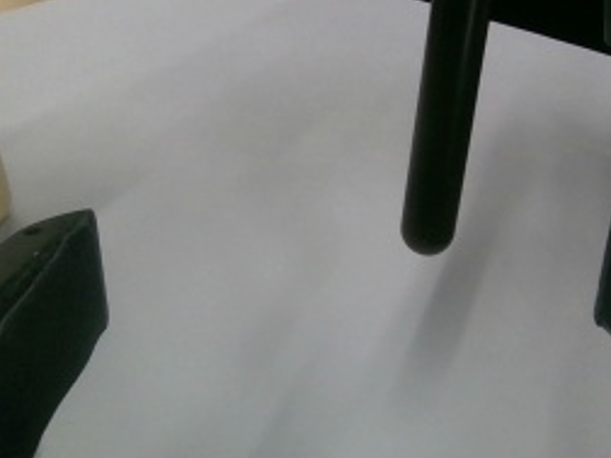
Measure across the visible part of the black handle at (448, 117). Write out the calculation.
Actual size ≈ 1.5 cm
Edge pixels: (418, 113), (471, 120)
Apparent size = √((471 - 418)² + (120 - 113)²) = 53 px
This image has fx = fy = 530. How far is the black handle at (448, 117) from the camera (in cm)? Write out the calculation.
Depth = focal length · actual size / apparent size = 530 · 1.5 / 53 = 15.0 cm
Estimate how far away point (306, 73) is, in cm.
38.2
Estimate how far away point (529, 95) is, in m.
0.40
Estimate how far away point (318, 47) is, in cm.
41.8
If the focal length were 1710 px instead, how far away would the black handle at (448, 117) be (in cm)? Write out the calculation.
Depth = focal length · actual size / apparent size = 1710 · 1.5 / 53 = 48.4 cm
